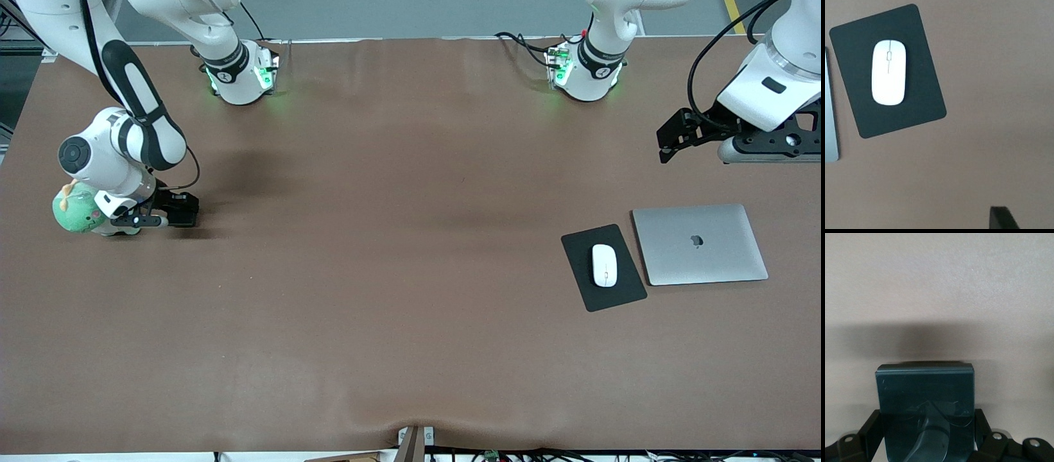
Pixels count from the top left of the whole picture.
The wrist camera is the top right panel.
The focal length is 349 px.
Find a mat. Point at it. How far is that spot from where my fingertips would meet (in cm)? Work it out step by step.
Where the fingertips would meet: at (886, 224), depth ≈ 16.4 cm
Mat: at (915, 115), depth ≈ 62.8 cm
Forward = object depth - fingertip depth = 62.8 - 16.4 = 46.4 cm
Right of the fingertips ≈ 2.2 cm
Down from the fingertips ≈ -2.2 cm
Total distance = sqrt(forward^2 + right^2 + down^2) = sqrt(46.4^2 + 2.2^2 + (-2.2)^2) = 46.5 cm
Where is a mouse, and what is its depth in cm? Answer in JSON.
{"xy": [889, 72], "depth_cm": 59.9}
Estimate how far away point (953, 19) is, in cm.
60.5
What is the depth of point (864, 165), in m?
0.644
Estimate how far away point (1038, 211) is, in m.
0.636
